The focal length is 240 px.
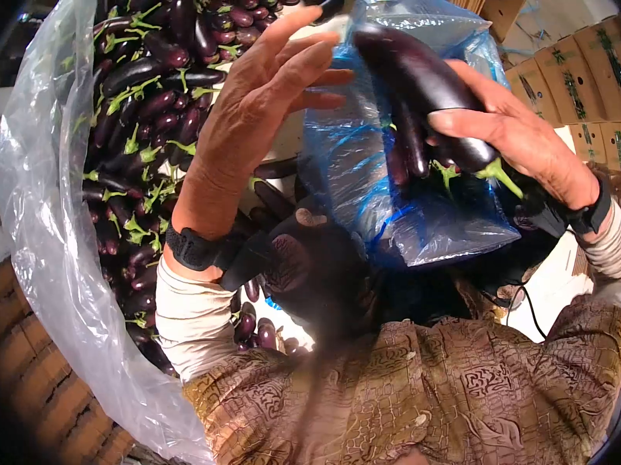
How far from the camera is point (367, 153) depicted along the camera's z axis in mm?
311

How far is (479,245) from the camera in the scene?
0.807 ft

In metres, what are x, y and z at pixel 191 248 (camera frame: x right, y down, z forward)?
(-0.099, 0.014, 0.182)

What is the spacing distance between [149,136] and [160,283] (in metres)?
0.551

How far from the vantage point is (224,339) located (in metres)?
0.243

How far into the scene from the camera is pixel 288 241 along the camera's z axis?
0.225 m

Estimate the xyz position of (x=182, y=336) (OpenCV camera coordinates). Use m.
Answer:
(-0.137, 0.112, 0.211)

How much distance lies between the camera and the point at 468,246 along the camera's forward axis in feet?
0.817

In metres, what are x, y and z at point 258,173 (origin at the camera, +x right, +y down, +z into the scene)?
(-0.139, -0.157, 0.615)

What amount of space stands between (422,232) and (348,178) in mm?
128

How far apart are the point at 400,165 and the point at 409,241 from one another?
194 mm

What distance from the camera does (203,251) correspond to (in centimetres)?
18.6

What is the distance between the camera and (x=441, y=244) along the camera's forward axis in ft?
0.850

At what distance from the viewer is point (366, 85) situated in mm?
295

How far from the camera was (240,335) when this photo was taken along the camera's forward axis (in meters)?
0.769

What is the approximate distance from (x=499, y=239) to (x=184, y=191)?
35.8 centimetres
